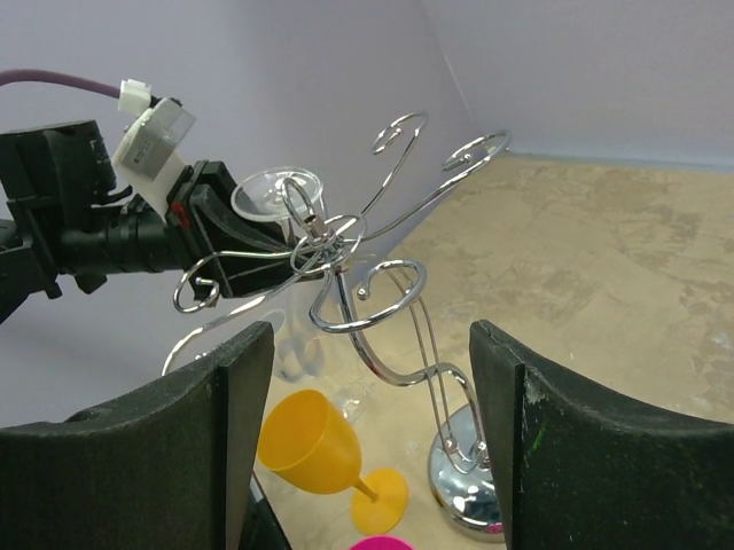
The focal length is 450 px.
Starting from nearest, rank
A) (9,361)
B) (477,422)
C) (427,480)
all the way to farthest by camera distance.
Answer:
1. (477,422)
2. (427,480)
3. (9,361)

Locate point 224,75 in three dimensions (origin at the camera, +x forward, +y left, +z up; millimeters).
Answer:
(664, 223, 306)

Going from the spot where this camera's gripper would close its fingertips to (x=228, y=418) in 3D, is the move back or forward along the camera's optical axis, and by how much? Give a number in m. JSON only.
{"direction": "back", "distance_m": 0.047}

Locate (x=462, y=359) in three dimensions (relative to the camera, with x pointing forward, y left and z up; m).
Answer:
(0.589, -0.115, -0.102)

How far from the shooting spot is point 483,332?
131mm

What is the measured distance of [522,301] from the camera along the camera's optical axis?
598 millimetres

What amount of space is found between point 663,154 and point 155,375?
2.813 feet

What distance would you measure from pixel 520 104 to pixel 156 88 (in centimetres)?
59.3

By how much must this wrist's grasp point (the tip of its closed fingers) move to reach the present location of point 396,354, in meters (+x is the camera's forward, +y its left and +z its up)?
(0.505, -0.033, -0.091)

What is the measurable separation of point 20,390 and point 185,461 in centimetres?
74.2

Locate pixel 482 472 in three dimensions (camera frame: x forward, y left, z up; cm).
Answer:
(44.8, -10.8, -19.1)

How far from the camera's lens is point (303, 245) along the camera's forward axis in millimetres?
297

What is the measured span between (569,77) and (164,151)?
2.068ft

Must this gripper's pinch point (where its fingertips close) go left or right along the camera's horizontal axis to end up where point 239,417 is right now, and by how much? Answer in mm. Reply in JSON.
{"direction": "left", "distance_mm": 32}

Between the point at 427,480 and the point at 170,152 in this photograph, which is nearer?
the point at 170,152

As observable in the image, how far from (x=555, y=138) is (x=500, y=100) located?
0.124m

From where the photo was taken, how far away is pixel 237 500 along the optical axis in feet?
0.365

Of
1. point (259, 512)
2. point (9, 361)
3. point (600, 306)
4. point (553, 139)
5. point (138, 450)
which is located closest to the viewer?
point (138, 450)

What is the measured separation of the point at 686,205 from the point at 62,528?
0.684m

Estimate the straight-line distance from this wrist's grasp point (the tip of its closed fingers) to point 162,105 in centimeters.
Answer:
23.2

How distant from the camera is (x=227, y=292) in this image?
0.368 m

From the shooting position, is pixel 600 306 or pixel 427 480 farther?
pixel 600 306

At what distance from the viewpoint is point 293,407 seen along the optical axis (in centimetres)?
45.0

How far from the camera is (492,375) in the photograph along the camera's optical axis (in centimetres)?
12.0

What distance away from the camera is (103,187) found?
34.8 cm

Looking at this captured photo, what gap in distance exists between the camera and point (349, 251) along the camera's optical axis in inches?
11.10

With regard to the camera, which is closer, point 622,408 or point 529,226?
point 622,408
